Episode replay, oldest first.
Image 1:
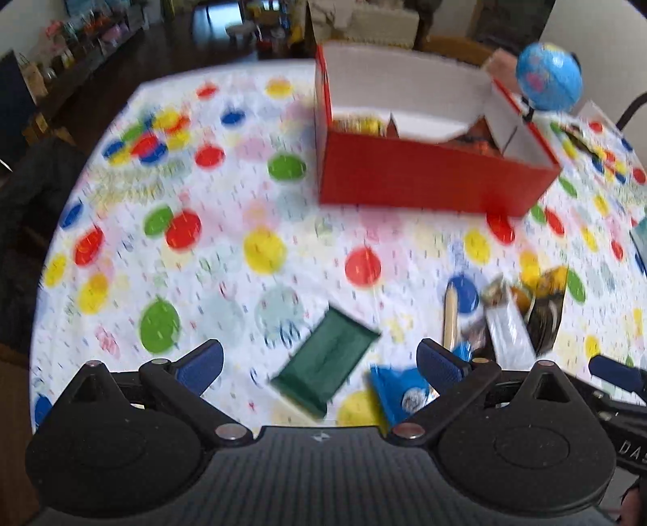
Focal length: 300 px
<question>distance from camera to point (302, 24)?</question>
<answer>147.2 cm.</answer>
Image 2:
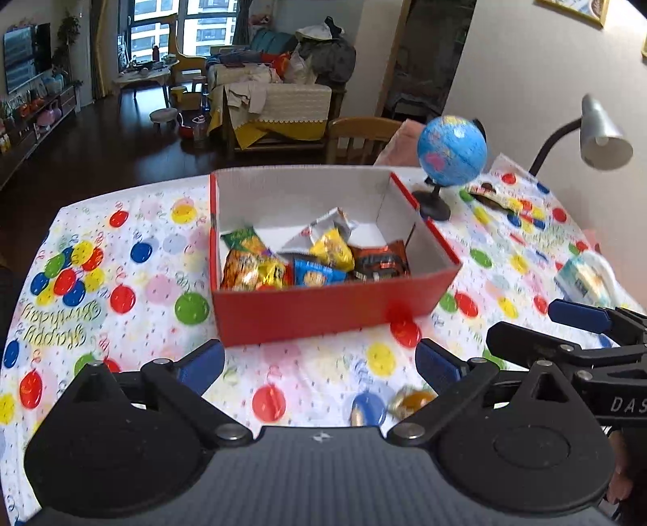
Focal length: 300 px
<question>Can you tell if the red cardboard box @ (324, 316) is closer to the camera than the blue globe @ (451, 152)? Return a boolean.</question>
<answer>True</answer>
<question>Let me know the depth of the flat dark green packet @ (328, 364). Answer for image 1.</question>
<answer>23.8 cm.</answer>
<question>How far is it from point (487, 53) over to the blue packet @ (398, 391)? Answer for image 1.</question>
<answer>101.4 cm.</answer>
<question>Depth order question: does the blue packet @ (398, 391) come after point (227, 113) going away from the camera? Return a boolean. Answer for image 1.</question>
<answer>False</answer>
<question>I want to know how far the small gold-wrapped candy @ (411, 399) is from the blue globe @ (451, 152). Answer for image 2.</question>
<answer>39.6 cm.</answer>
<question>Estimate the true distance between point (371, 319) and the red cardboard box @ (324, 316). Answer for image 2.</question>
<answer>7.0 cm.</answer>
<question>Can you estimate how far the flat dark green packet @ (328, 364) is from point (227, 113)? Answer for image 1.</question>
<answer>37.5 cm.</answer>
